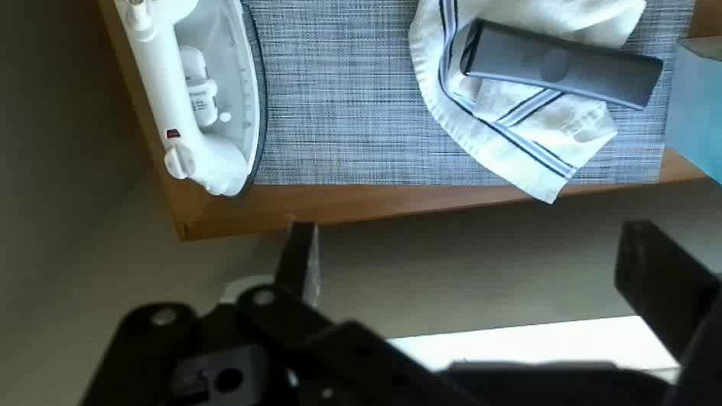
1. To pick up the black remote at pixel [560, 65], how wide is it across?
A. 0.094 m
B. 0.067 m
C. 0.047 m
C
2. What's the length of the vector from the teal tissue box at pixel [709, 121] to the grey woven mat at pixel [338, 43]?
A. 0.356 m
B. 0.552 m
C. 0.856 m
A
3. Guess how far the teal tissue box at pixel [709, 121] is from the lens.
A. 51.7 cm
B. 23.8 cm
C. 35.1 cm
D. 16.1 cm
A
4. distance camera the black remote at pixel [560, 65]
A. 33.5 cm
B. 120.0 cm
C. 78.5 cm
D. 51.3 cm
D
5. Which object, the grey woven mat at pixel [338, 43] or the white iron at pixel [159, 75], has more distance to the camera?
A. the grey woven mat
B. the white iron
A
